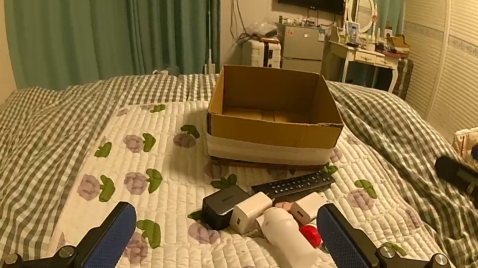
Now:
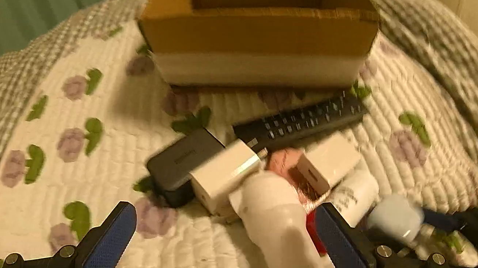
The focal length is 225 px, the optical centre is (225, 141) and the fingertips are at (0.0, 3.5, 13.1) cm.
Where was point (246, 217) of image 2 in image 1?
[266, 228]
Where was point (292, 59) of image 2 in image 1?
[290, 149]
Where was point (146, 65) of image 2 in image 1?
[190, 140]
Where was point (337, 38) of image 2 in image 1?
[317, 138]
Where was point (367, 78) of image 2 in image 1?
[335, 161]
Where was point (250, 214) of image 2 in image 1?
[270, 225]
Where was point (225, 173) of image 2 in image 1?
[255, 205]
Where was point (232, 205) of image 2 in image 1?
[258, 223]
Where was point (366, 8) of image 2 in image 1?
[335, 119]
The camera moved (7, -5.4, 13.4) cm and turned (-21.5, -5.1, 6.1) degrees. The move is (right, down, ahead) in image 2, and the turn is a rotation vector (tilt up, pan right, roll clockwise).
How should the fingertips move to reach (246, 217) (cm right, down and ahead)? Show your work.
Same point in image 1: (266, 228)
Lens distortion: small
With the camera's turn undone = (266, 228) rotated by (21.5, 5.1, -6.1) degrees = (288, 135)
Parallax in y = 135 - 217 = -82 px
Pixels from centre = 135 - 141 = -6 px
Depth = (focal length × move down - pixels from centre × move ahead) / parallax = (225 × (-5.4) - (-6) × 13.4) / (-82) = (-1215 - (-80.4)) / (-82) = -1134.6 / (-82) = 13.8 cm
Right of the camera ≈ 1.3 cm
Down from the camera ≈ 5.0 cm
Offset = (right, down, depth) - fingertips = (1.3, 5.0, 13.8) - (0.0, 3.5, 13.1) = (1.3, 1.5, 0.7) cm
Between the fingers? maybe
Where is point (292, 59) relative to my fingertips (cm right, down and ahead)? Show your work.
Same point in image 1: (290, 149)
Lens distortion: small
With the camera's turn undone = (290, 149) rotated by (21.5, 5.1, -6.1) degrees = (313, 51)
Parallax in x = 313 - 292 = 21 px
Pixels from centre = 313 - 225 = 88 px
Depth = (focal length × move right - pixels from centre × move ahead) / parallax = (225 × 7 - 88 × 13.4) / 21 = (1575 - 1179.2) / 21 = 395.8 / 21 = 18.8 cm
Right of the camera ≈ 6.0 cm
Down from the camera ≈ -7.3 cm
Offset = (right, down, depth) - fingertips = (6.0, -7.3, 18.8) - (0.0, 3.5, 13.1) = (6.0, -10.8, 5.7) cm
Between the fingers? no
